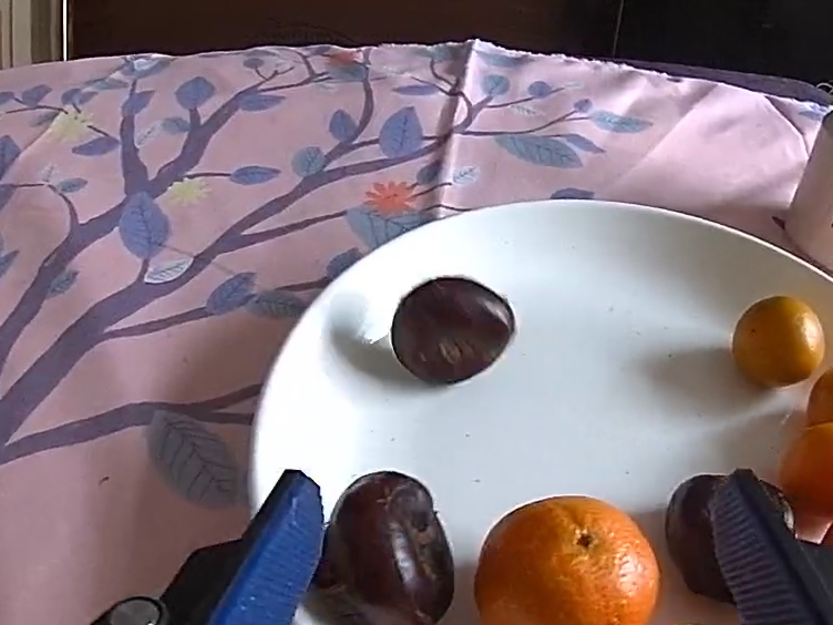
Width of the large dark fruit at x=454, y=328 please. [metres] About 0.039 m, judging by the image.
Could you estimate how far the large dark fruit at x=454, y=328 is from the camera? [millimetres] The large dark fruit at x=454, y=328 sits about 239 mm away.
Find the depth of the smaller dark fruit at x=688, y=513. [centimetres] About 19.3 cm.
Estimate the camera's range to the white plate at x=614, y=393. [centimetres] The white plate at x=614, y=393 sits about 25.6 cm away.
